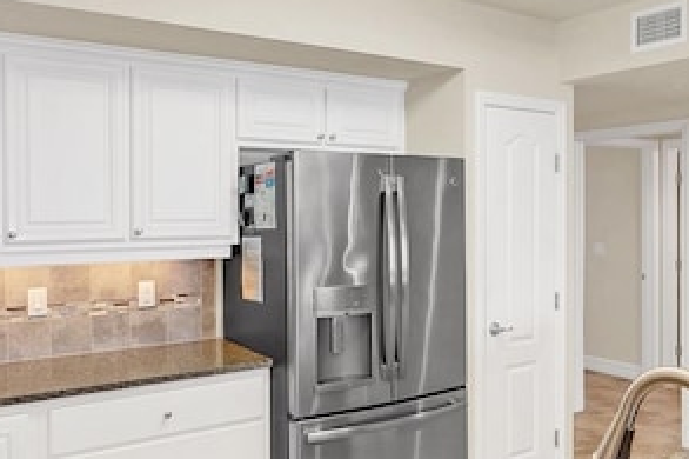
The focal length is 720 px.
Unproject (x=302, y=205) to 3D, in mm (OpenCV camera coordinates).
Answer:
(-161, -97, 2929)

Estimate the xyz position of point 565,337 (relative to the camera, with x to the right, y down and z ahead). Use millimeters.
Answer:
(1172, 567, 3739)

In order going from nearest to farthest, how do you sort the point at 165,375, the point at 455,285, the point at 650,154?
the point at 165,375 < the point at 455,285 < the point at 650,154

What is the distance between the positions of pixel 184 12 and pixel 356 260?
118 cm

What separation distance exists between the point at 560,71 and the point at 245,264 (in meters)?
1.86

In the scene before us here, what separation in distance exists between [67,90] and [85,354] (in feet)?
3.62

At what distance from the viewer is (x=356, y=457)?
305 cm

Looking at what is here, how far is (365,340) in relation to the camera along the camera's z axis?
10.2 feet

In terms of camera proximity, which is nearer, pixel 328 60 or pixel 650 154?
pixel 328 60

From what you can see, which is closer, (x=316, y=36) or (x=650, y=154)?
(x=316, y=36)

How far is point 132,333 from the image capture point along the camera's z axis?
130 inches

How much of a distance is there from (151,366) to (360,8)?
1.68m

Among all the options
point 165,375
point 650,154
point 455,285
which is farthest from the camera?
point 650,154

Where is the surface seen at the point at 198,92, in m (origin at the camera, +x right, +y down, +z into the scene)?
(-0.60, -0.58, 3.11)

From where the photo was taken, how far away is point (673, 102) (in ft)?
13.9

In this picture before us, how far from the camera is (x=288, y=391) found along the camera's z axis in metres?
2.94

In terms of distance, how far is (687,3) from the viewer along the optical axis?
302 centimetres

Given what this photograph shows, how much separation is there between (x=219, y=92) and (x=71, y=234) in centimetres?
84

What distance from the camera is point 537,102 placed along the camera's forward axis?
3.56 m

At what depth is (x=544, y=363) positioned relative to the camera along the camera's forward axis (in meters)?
3.68

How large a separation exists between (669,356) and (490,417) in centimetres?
313

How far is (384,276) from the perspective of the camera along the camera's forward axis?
3.11 m

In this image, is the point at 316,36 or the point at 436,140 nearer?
the point at 316,36
